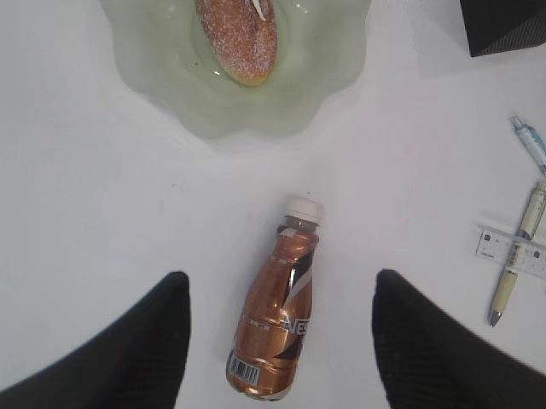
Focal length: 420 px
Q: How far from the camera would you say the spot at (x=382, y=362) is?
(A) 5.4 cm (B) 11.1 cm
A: B
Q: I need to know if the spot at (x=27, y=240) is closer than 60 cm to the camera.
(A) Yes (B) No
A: A
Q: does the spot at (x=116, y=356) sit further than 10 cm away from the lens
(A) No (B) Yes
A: A
